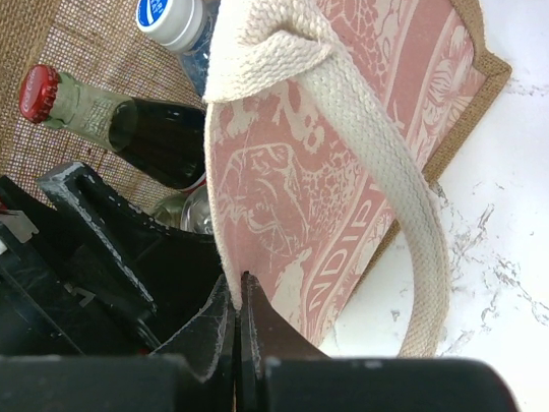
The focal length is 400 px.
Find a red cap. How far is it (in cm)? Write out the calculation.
Position in the image: (38, 92)
Edge pixels: (30, 120), (46, 65)
Apparent span = √((46 − 30)² + (120 − 65)²) = 57 px
True span ≈ 2.6 cm
Depth = focal length × true span / apparent span = 400 × 2.6 / 57 = 18.2 cm
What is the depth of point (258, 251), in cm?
13.9
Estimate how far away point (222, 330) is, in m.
0.092
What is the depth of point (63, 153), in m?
0.260
